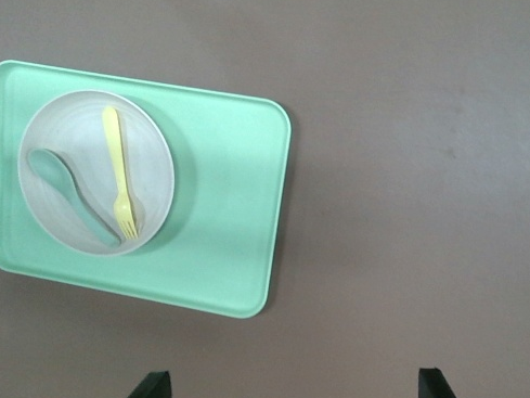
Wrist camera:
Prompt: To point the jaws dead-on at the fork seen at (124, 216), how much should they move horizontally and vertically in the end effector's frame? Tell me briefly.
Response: 23.2cm left and 2.8cm up in the end effector's frame.

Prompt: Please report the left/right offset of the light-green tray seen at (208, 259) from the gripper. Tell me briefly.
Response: It's 12.8cm left.

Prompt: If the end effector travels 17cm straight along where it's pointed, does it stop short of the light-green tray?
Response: yep

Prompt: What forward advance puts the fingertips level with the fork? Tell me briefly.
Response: Looks like 36.0cm.

